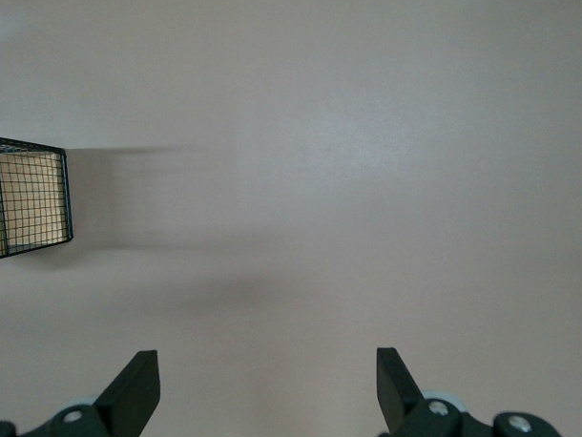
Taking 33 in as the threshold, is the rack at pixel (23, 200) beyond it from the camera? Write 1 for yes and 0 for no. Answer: 0
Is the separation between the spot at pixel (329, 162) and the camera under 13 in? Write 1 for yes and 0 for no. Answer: 0
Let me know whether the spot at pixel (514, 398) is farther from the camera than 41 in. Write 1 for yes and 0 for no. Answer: 0
